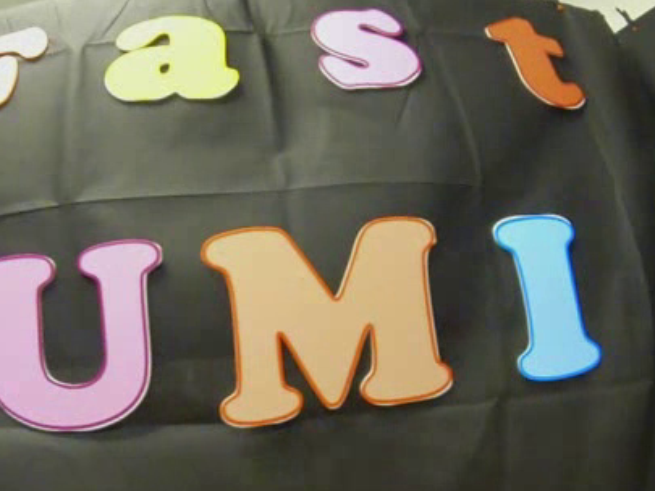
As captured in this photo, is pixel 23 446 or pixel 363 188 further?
pixel 363 188

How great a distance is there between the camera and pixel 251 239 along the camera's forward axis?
70.3 centimetres

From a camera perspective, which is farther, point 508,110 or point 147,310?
point 508,110

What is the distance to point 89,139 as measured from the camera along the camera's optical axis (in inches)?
29.45

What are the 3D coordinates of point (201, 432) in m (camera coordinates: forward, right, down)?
(0.600, -0.156, 0.272)

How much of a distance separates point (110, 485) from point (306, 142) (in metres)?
0.64

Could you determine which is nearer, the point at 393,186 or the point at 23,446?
the point at 23,446

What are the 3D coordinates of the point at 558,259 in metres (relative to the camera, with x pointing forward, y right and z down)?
(0.761, 0.372, 0.005)

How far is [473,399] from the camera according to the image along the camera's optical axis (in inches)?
26.95

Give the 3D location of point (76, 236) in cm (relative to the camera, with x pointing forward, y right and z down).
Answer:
(68.1, -35.9, -2.5)

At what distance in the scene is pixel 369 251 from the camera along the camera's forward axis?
2.365ft

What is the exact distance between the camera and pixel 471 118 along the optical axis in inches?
33.29

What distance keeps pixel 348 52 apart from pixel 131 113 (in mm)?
402

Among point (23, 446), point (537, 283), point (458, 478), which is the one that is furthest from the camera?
point (537, 283)

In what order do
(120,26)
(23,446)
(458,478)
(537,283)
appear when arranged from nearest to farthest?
(23,446) → (458,478) → (537,283) → (120,26)

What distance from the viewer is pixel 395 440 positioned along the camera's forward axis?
2.115 ft

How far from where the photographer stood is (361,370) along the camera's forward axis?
26.28 inches

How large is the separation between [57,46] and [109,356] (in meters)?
0.69

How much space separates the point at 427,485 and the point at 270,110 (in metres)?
0.68

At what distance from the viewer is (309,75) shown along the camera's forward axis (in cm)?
84.7

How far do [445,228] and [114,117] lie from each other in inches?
21.81

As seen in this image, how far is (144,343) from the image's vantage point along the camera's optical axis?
63.1cm

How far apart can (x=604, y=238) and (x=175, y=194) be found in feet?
2.32
